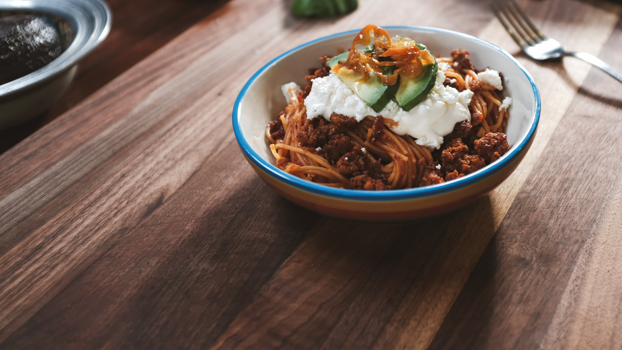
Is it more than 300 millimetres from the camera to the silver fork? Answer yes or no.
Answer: yes
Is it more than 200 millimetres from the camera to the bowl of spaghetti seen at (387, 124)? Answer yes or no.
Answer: yes
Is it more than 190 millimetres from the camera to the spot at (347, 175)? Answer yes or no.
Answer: yes
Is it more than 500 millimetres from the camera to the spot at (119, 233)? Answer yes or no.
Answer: no
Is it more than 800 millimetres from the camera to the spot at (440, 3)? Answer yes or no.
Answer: no
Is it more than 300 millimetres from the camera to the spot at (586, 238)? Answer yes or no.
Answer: yes
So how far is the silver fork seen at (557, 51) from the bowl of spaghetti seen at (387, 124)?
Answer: 170 millimetres
